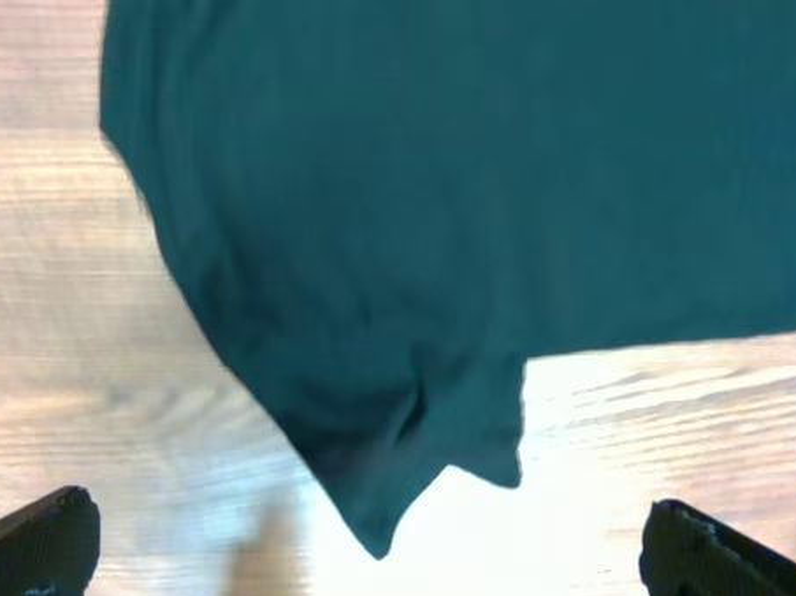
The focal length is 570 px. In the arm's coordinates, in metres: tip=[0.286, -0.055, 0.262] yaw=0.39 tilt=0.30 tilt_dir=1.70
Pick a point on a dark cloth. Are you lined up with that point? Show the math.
Dark cloth: pixel (468, 185)
Going straight down, the gripper lands at: (339, 297)
Offset right in the picture ≈ 0.083 m
Offset up in the picture ≈ 0.074 m
Picture right, in the arm's axes = (cos(yaw), sin(yaw)) = (cos(0.39), sin(0.39)) = (0.925, 0.380)
Picture up, in the arm's axes = (-sin(yaw), cos(yaw)) = (-0.380, 0.925)
Move = offset right × picture right + offset up × picture up = 0.083 × (0.925, 0.380) + 0.074 × (-0.380, 0.925) = (0.049, 0.100) m
Target = tip + move = (0.286, -0.055) + (0.049, 0.100) = (0.335, 0.045) m
Length of the move = √(0.049² + 0.100²) = 0.111 m
Lined up (within 0.02 m)? 0.111 ≥ 0.02, so no
